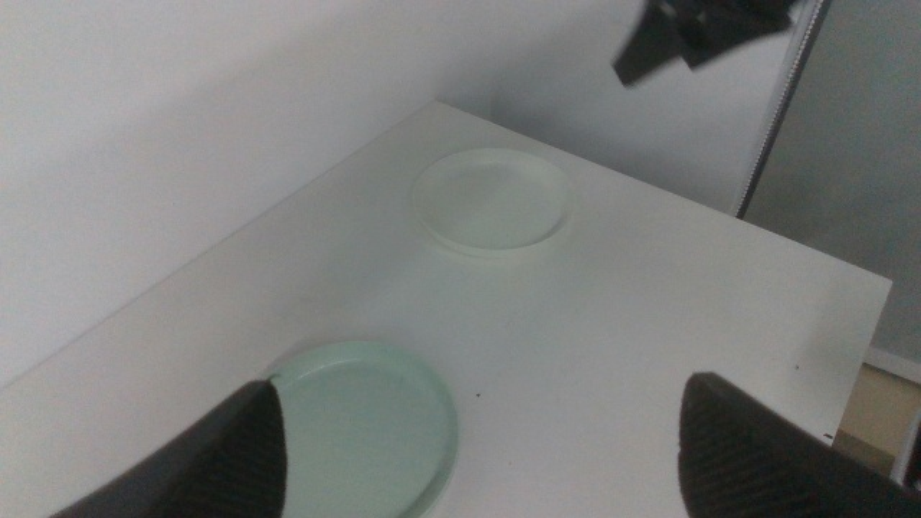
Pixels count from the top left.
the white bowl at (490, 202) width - 0.186 metres
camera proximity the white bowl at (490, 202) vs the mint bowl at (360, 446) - The mint bowl
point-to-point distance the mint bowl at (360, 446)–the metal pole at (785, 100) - 0.643 metres
